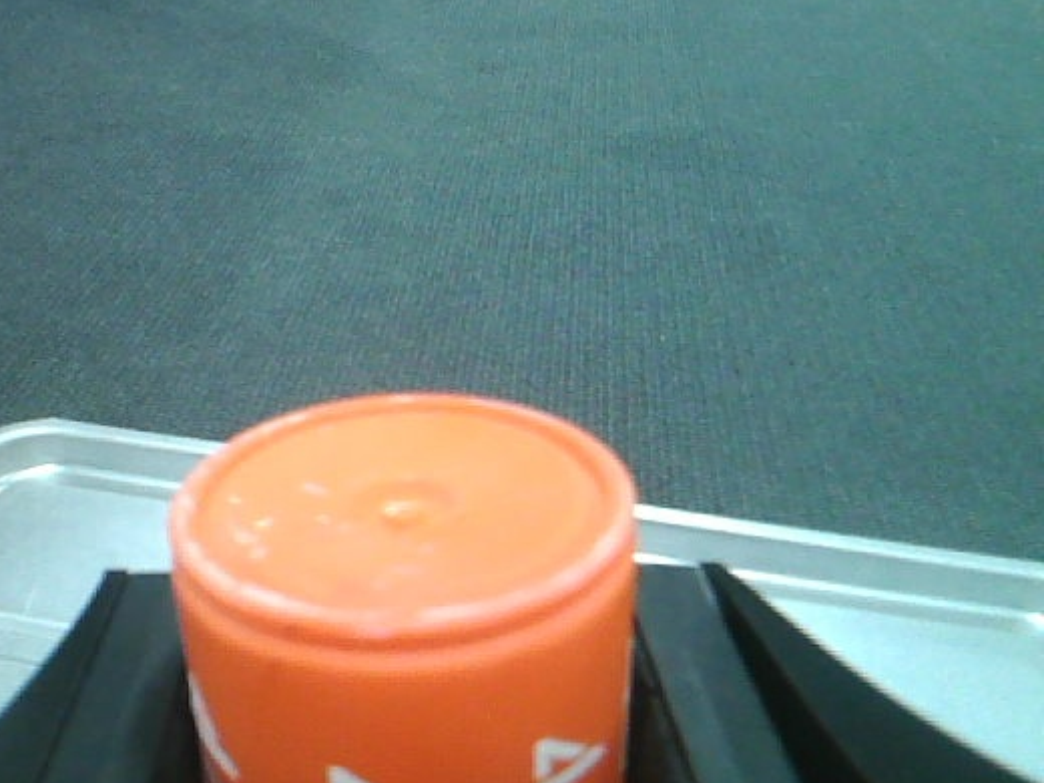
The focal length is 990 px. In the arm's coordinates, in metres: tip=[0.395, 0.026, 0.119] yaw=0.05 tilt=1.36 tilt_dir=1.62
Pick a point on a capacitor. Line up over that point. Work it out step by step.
Capacitor: pixel (402, 581)
Spot straight below the gripper: (401, 611)
Error right in the image ≈ 0.000 m
Error up in the image ≈ -0.029 m (as if seen from straight overhead; perspective puts the point's pixel above the landing spot)
Image right, in the arm's axes = (cos(yaw), sin(yaw)) = (cos(0.05), sin(0.05)) = (0.999, 0.050)
Image up, in the arm's axes = (-sin(yaw), cos(yaw)) = (-0.050, 0.999)
Move = error right * image right + error up * image up = 0.000 * (0.999, 0.050) + (-0.029) * (-0.050, 0.999) = (0.001, -0.029) m
New position = tip + move = (0.395, 0.026) + (0.001, -0.029) = (0.396, -0.003) m
Distance to move = sqrt(0.001^2 + (-0.029)^2) = 0.029 m
Lined up already (within 0.02 m)? 0.029 >= 0.02, so no
